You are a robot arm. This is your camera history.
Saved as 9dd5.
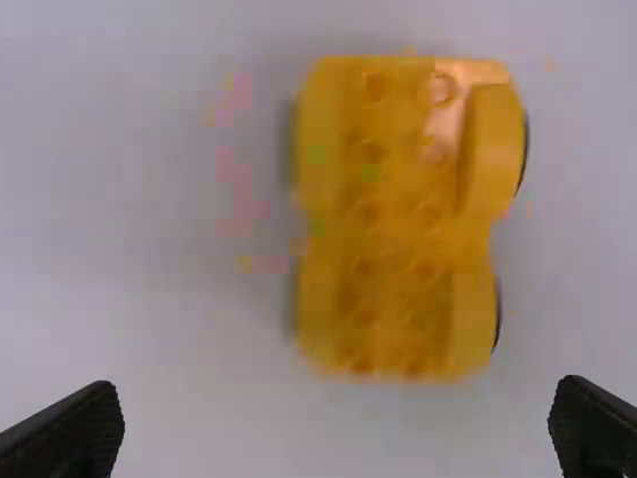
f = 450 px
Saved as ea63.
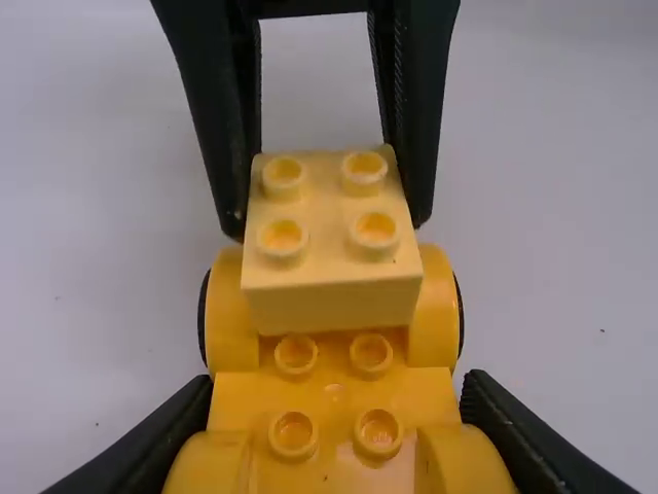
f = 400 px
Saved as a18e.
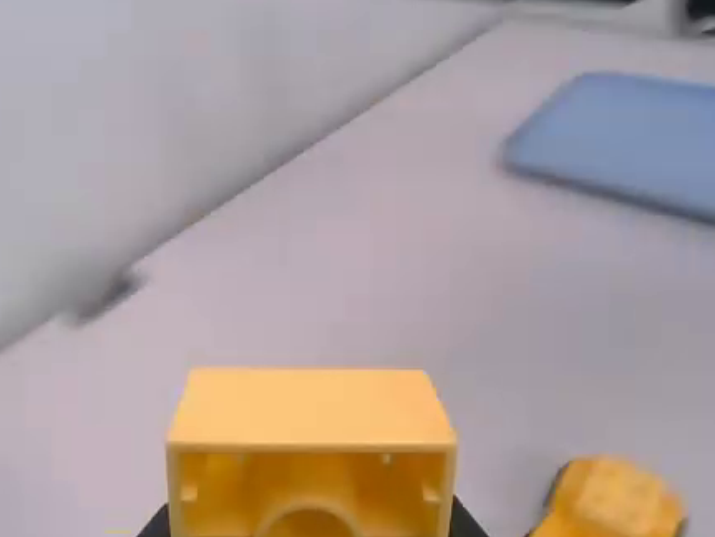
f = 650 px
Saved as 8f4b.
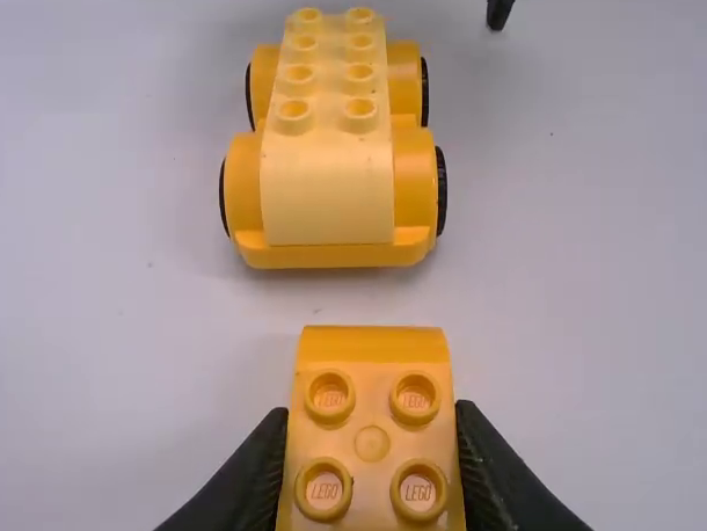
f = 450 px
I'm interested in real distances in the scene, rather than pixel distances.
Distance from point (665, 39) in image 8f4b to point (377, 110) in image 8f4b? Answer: Looks like 18.4 centimetres.
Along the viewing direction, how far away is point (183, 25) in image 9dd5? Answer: 12.8 centimetres.
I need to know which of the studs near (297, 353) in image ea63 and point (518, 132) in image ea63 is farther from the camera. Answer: That's point (518, 132) in image ea63.
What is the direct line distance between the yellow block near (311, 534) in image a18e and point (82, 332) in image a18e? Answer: ~46.4 centimetres
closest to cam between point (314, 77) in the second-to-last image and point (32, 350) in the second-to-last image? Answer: Point (32, 350) in the second-to-last image is in front.
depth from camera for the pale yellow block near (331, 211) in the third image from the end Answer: Close to 8.0 centimetres.
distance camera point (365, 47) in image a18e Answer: Looks like 79.5 centimetres.
